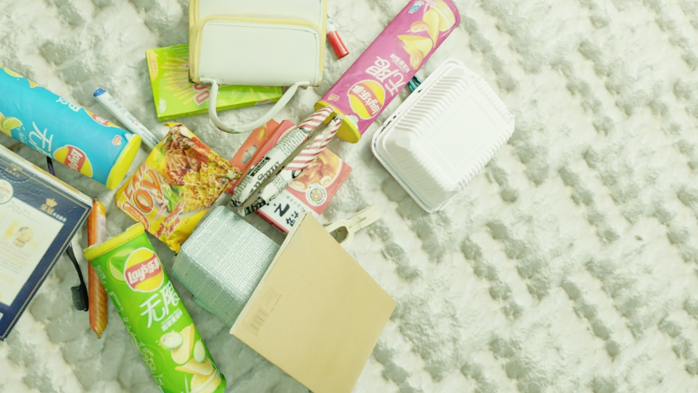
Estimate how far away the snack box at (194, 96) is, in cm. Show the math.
Opposite edges: (154, 108), (281, 87)
Actual size ≈ 15.9 cm
Size in the image = √((281 − 154)² + (108 − 87)²) = 129 px
Focal length ≈ 590 px
Distance = focal length × actual size ÷ size in the image = 590 × 15.9 ÷ 129 = 72.7 cm
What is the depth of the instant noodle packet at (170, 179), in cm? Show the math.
Opposite edges: (210, 147), (144, 228)
Actual size ≈ 12.2 cm
Size in the image = √((210 − 144)² + (228 − 147)²) = 104 px
Distance = focal length × actual size ÷ size in the image = 590 × 12.2 ÷ 104 = 69.2 cm
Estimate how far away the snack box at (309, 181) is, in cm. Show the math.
Opposite edges: (329, 149), (274, 227)
Actual size ≈ 11.7 cm
Size in the image = √((329 − 274)² + (227 − 149)²) = 95 px
Distance = focal length × actual size ÷ size in the image = 590 × 11.7 ÷ 95 = 72.7 cm
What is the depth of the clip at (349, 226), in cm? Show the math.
Opposite edges: (329, 233), (381, 211)
Actual size ≈ 6.9 cm
Size in the image = √((381 − 329)² + (233 − 211)²) = 56 px
Distance = focal length × actual size ÷ size in the image = 590 × 6.9 ÷ 56 = 72.7 cm
